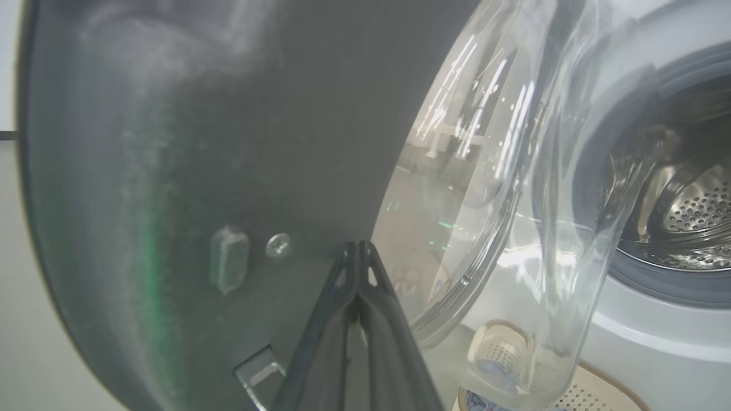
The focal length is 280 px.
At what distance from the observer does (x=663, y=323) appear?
392 mm

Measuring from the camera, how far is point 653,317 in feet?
1.306

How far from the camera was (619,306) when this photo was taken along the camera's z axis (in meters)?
0.421

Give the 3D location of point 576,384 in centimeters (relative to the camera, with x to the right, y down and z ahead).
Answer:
(36.7, 31.8, 47.2)

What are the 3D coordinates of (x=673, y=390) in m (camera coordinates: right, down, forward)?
(0.475, 0.291, 0.400)

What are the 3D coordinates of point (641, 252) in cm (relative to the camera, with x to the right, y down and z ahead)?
(40.0, 7.6, 39.4)

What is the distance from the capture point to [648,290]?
0.391 meters

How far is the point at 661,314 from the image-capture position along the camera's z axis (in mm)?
391

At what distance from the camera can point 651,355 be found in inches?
15.91

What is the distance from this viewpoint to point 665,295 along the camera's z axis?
1.252 ft

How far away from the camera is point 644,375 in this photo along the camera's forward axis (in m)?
0.419

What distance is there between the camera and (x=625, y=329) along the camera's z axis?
42.0 cm
